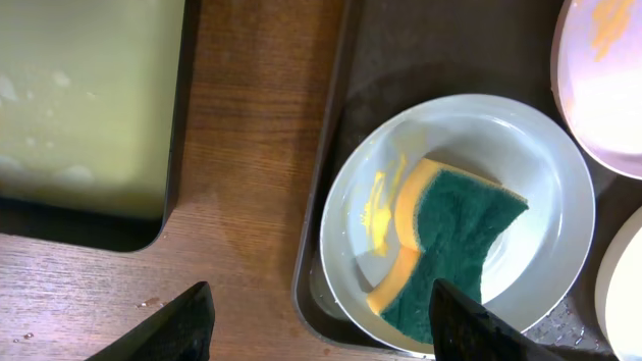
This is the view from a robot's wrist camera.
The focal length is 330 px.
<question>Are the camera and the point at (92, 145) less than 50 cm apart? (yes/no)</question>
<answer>Yes</answer>
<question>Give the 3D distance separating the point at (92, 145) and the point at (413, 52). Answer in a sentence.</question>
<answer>They're about 21.9 cm apart.</answer>
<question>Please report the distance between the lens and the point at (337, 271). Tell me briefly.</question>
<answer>23.3 cm or so.</answer>
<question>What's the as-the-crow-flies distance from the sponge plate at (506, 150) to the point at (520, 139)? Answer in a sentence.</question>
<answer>It comes to 1.1 cm.</answer>
